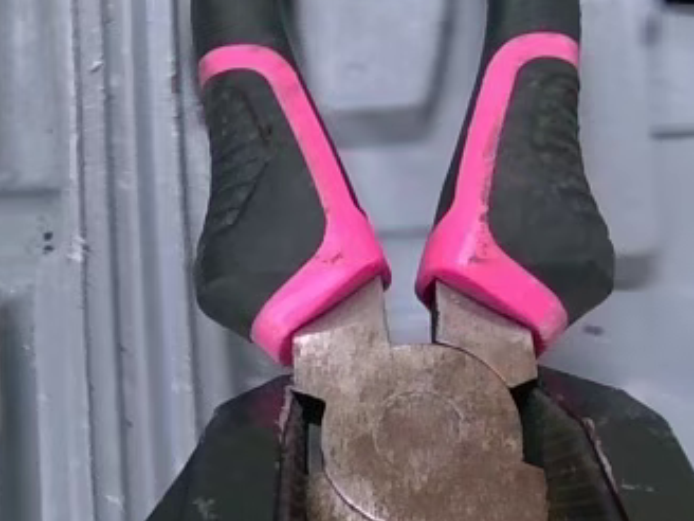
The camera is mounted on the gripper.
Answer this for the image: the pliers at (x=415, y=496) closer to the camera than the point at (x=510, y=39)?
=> Yes
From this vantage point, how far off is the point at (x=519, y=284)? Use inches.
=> 3.6 inches
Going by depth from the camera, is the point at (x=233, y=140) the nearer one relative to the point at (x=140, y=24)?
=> Yes
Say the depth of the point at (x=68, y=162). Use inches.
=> 5.0 inches
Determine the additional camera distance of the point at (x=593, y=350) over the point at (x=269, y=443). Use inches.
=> 2.3 inches
